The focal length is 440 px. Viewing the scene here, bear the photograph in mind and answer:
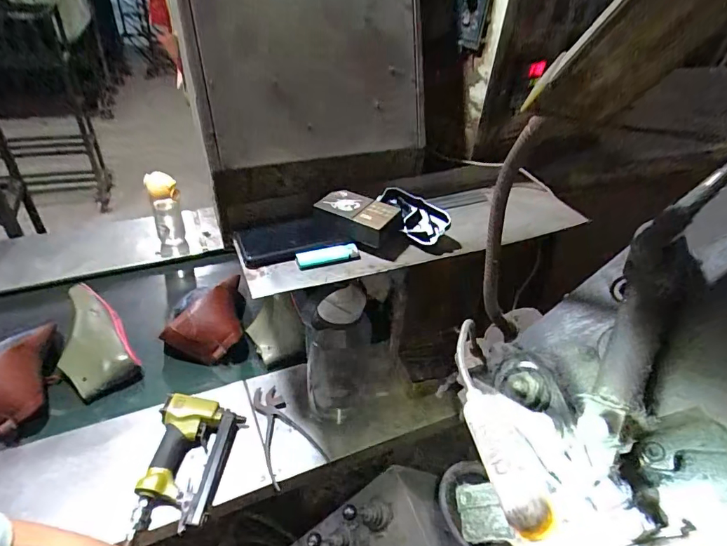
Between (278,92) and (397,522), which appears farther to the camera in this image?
(397,522)

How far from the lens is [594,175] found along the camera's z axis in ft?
2.38

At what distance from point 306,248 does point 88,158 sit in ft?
7.96

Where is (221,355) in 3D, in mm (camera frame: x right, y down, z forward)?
(-304, 175, 918)

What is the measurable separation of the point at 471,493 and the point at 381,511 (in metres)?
0.36

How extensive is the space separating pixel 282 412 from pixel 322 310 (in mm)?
291

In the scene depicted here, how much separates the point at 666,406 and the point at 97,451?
2.702ft

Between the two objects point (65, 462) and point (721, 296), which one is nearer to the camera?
point (721, 296)

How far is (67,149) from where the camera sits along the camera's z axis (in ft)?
7.80

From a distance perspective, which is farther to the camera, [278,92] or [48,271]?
[48,271]

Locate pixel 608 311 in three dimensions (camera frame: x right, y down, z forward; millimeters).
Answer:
(203, 33, 366)

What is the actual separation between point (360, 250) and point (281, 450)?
0.42 m

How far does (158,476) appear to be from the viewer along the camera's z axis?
683 millimetres

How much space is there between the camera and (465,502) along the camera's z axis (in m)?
0.41

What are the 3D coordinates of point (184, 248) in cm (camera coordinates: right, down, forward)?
(-50.7, -6.7, 121.5)

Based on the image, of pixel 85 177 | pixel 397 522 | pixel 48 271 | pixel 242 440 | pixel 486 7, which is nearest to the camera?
pixel 486 7

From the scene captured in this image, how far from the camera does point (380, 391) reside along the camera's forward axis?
2.987ft

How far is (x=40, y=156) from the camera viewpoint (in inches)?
90.28

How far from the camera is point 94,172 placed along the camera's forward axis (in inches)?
96.20

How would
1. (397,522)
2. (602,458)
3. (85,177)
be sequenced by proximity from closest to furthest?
(602,458), (397,522), (85,177)

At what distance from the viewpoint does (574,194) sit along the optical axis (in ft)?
2.53

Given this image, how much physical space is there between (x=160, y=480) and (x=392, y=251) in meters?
0.51

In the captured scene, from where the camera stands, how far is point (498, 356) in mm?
378
